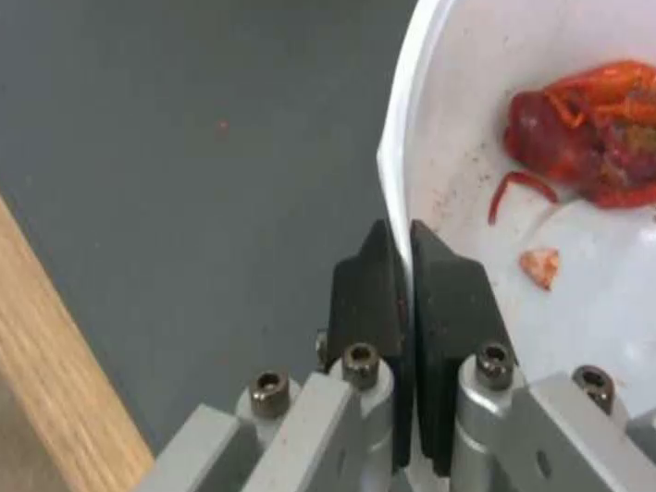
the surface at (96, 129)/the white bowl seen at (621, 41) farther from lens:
surface at (96, 129)
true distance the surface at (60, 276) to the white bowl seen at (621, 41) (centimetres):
24.9
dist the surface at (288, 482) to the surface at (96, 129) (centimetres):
19.0
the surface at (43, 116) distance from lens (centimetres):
21.5
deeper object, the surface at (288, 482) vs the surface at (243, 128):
surface at (243, 128)
